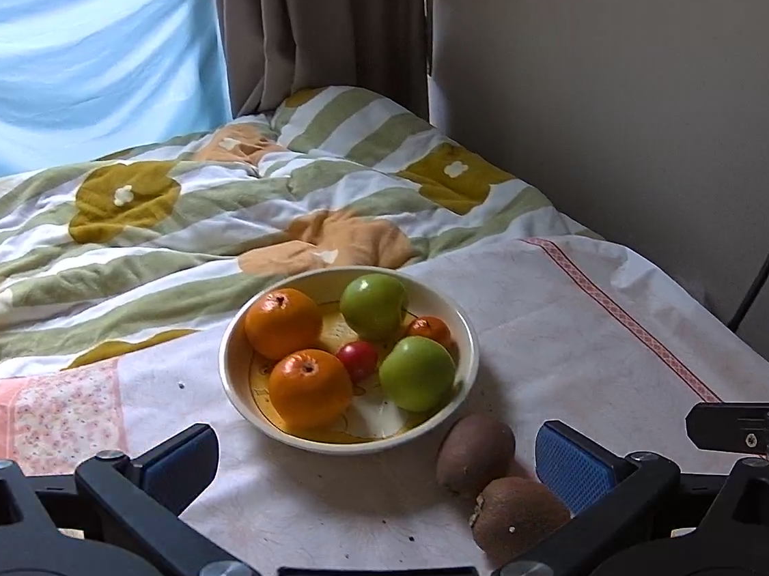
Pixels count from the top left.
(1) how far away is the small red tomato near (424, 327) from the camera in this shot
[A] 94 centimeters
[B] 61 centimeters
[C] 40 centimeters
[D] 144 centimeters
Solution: [C] 40 centimeters
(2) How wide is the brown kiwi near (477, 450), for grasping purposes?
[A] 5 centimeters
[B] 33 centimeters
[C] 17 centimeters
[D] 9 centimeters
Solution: [A] 5 centimeters
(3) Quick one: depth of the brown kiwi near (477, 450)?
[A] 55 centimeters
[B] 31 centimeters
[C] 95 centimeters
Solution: [B] 31 centimeters
